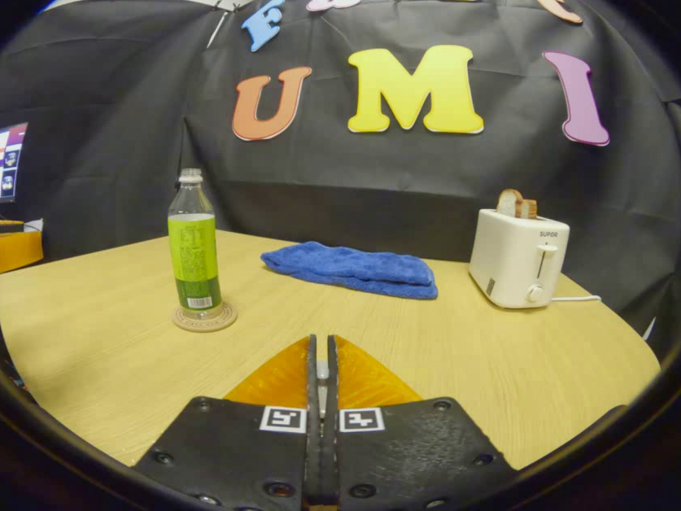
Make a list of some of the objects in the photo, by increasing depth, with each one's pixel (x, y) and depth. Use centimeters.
green labeled bottle: [191, 226], 27.8 cm
round wooden coaster: [228, 315], 32.0 cm
white toaster: [517, 263], 32.2 cm
blue towel: [387, 273], 46.5 cm
yellow letter: [441, 72], 51.7 cm
orange letter: [246, 126], 80.2 cm

